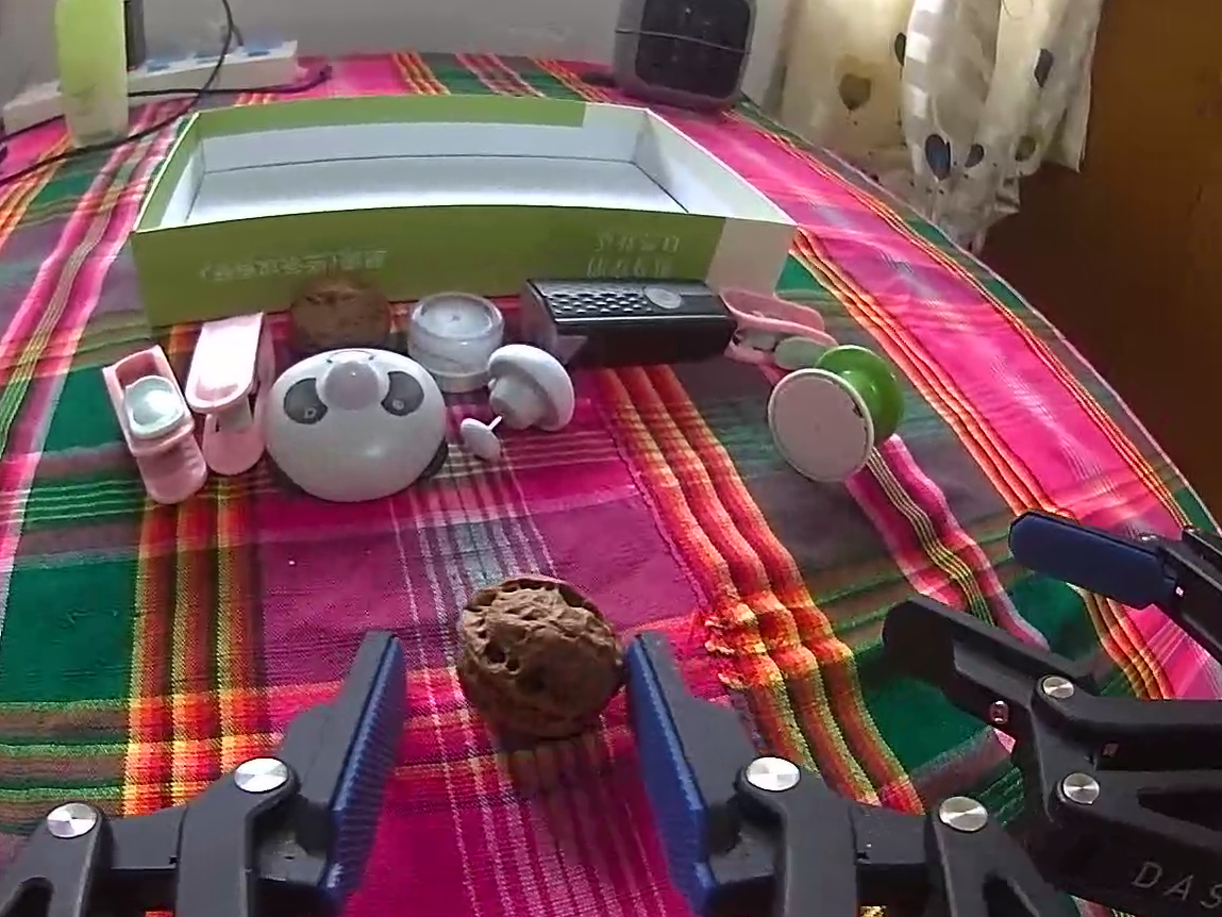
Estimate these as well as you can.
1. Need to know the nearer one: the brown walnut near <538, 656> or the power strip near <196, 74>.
the brown walnut
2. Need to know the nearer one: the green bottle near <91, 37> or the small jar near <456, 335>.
the small jar
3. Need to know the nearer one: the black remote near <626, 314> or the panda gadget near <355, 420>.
the panda gadget
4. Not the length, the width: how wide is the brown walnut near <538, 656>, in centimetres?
3.0 cm
